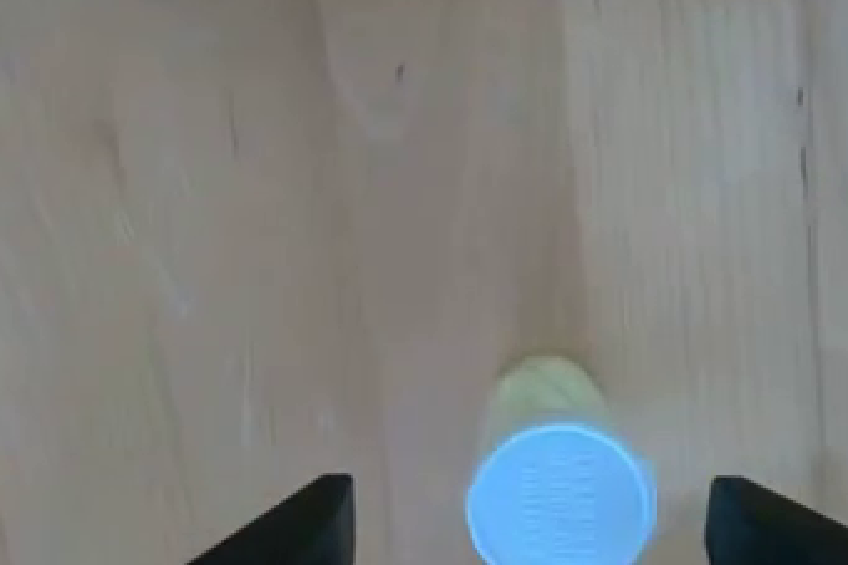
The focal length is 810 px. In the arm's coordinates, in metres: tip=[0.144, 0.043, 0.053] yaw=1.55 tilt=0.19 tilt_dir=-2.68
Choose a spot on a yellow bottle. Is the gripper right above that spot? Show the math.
Yellow bottle: at (560, 501)
Going straight down, the gripper lands at: (533, 491)
Offset right in the picture ~ 0.004 m
Offset up in the picture ~ -0.002 m
Picture right, in the arm's axes = (cos(yaw), sin(yaw)) = (cos(1.55), sin(1.55)) = (0.021, 1.000)
Picture up, in the arm's axes = (-sin(yaw), cos(yaw)) = (-1.000, 0.021)
Move = offset right * picture right + offset up * picture up = 0.004 * (0.021, 1.000) + (-0.002) * (-1.000, 0.021) = (0.002, 0.004) m
Target = tip + move = (0.144, 0.043) + (0.002, 0.004) = (0.146, 0.047) m
Distance to move = sqrt(0.002**2 + 0.004**2) = 0.004 m
Lined up (within 0.02 m)? 0.004 < 0.02, so yes
